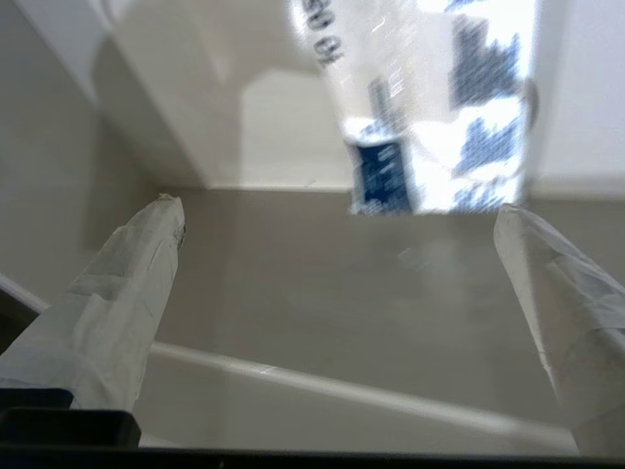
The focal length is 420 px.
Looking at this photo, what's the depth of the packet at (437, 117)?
Roughly 23.2 cm.

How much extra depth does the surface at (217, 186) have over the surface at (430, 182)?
Roughly 11.6 cm.

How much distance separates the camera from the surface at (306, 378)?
Roughly 25.4 cm.

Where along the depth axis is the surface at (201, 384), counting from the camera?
Roughly 27.1 cm.

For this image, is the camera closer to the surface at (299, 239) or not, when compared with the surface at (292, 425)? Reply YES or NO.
NO.

